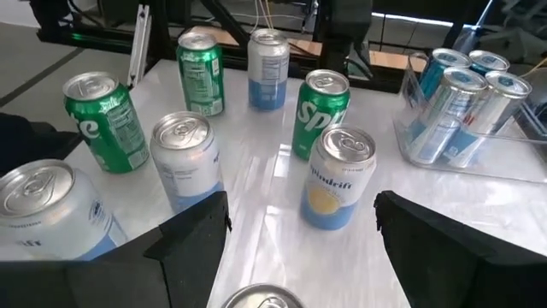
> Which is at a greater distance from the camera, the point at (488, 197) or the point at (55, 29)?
the point at (55, 29)
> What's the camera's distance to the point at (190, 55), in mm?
around 383 millimetres
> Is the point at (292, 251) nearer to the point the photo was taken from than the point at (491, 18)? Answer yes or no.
yes
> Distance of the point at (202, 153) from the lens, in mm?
around 257 millimetres
